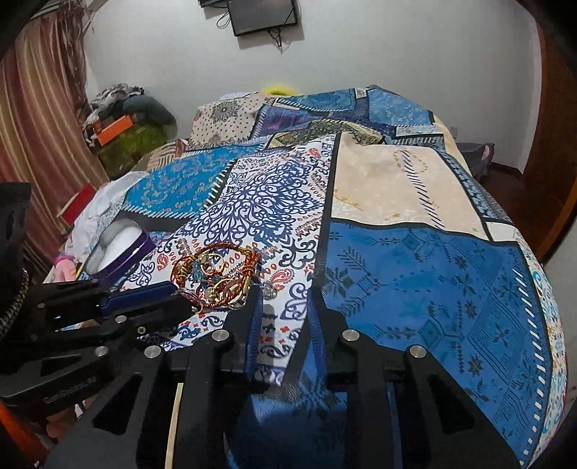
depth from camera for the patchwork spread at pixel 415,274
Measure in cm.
about 12.6 cm

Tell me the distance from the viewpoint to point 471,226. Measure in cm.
about 15.9 cm

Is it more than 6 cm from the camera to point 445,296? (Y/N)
Y

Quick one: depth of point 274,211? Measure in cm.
about 19.4 cm

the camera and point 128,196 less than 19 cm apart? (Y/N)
N

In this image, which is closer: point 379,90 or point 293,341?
point 293,341

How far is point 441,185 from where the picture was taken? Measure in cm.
about 21.0 cm

